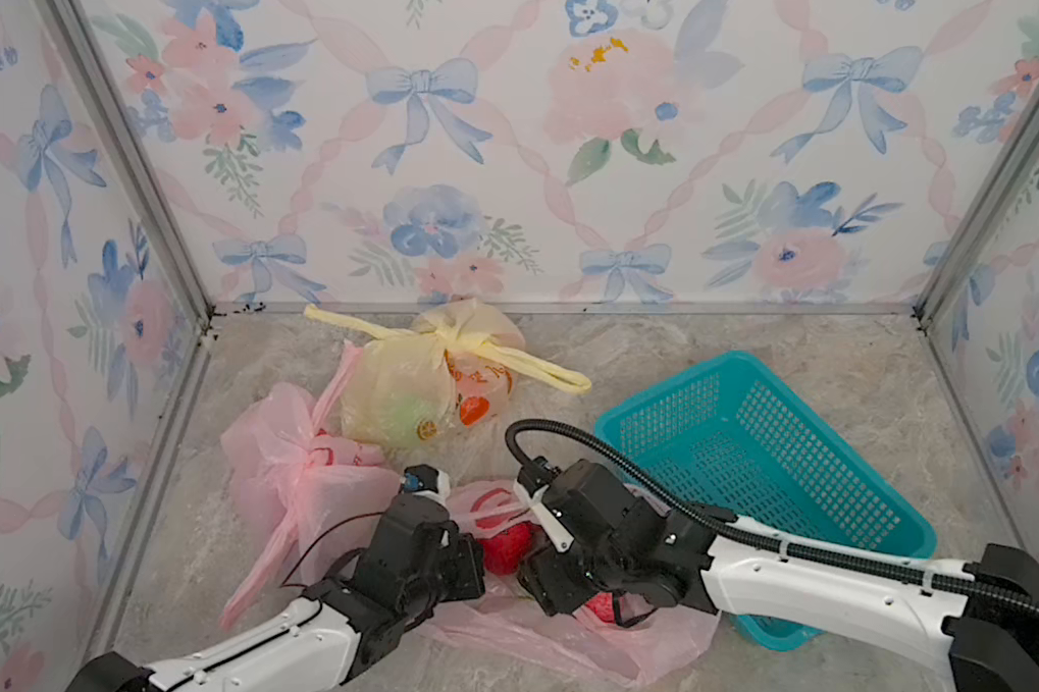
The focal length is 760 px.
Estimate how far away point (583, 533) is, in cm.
66.7
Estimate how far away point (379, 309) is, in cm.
123.4
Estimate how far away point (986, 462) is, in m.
1.114
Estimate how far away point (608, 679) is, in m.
0.871
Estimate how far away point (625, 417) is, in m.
0.991
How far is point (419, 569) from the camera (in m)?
0.707
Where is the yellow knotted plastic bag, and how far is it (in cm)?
(454, 369), 104.4 cm
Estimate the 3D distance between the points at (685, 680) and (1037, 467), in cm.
57.6
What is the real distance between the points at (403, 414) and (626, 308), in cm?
45.1
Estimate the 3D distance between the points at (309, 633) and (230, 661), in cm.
8.4
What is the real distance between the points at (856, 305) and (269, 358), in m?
0.960
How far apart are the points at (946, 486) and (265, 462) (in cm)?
88.6
